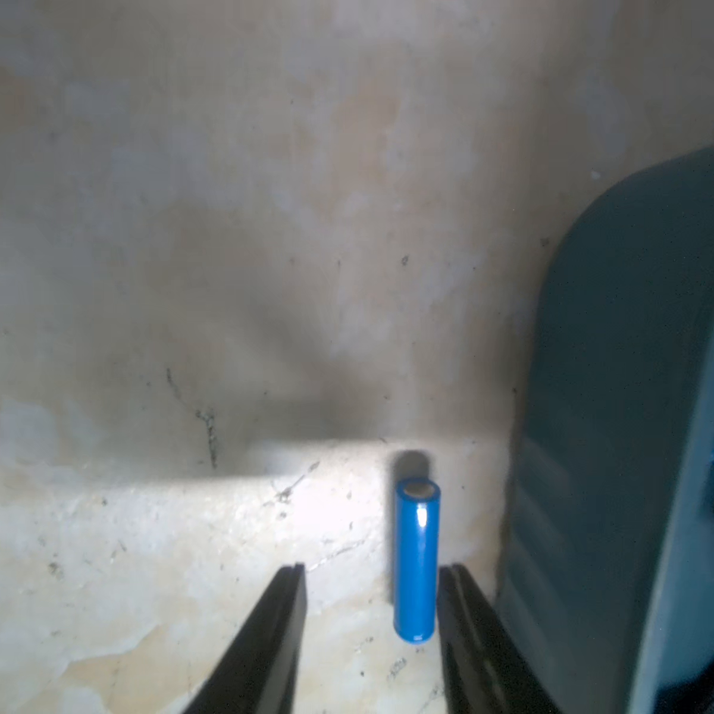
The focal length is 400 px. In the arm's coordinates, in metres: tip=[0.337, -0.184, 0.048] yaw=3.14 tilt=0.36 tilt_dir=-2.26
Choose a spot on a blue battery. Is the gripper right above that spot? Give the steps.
Blue battery: pixel (417, 556)
Going straight down, the gripper lands at: (360, 506)
Error right in the picture ≈ 0.015 m
Error up in the picture ≈ -0.011 m
Picture right, in the arm's axes = (cos(yaw), sin(yaw)) = (cos(3.14), sin(3.14)) = (-1.000, 0.002)
Picture up, in the arm's axes = (-sin(yaw), cos(yaw)) = (-0.002, -1.000)
Move = error right × picture right + error up × picture up = 0.015 × (-1.000, 0.002) + (-0.011) × (-0.002, -1.000) = (-0.015, 0.011) m
Target = tip + move = (0.337, -0.184) + (-0.015, 0.011) = (0.322, -0.173) m
Length of the move = √((-0.015)² + 0.011²) = 0.019 m
Lined up (within 0.02 m)? 0.019 < 0.02, so yes
